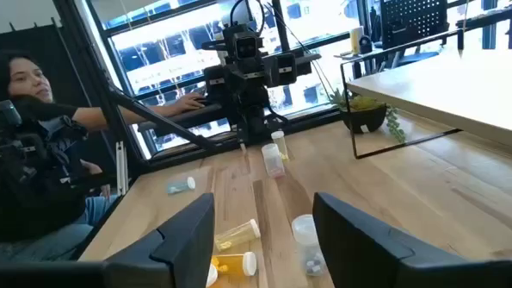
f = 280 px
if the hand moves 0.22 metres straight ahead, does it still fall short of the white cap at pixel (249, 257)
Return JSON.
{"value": false}
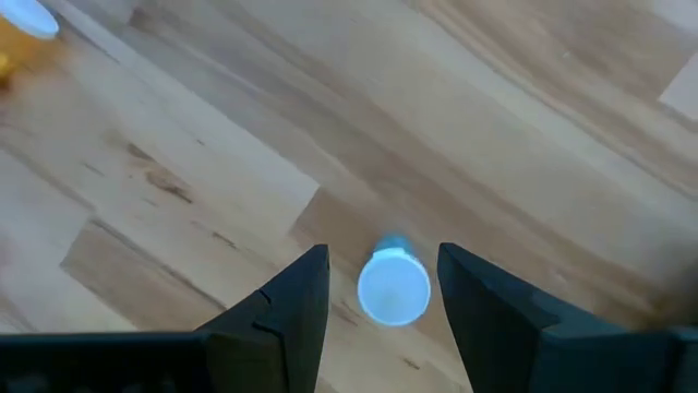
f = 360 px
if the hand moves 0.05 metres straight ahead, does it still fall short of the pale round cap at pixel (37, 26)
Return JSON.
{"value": true}
